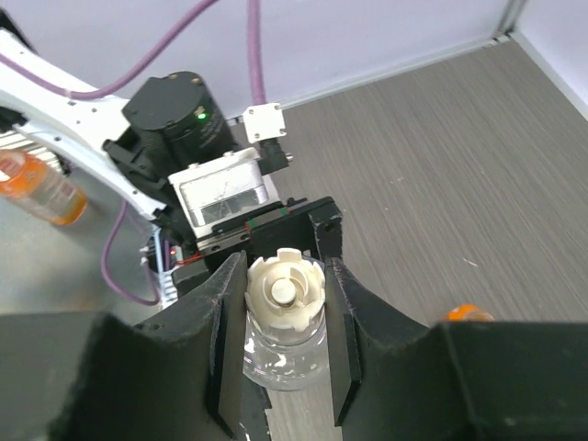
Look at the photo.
1. What is the distance between the camera and the surface at column 81, row 16? Give it in centimeters. Reply in plain English.
The distance from the camera to the surface at column 81, row 16 is 56.7 cm.
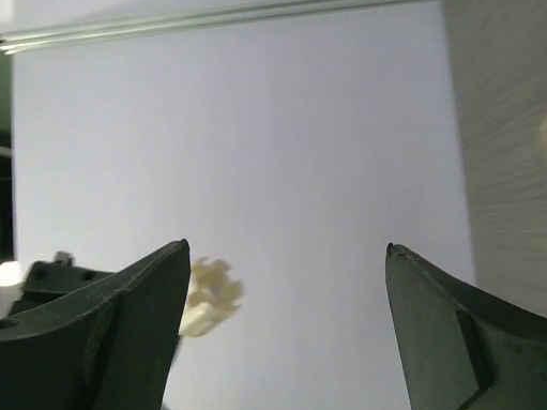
2. What is the distance between the camera and the surface at column 363, row 164? Give it in centimeters. Reply in plain English.
The distance from the camera to the surface at column 363, row 164 is 84.2 cm.
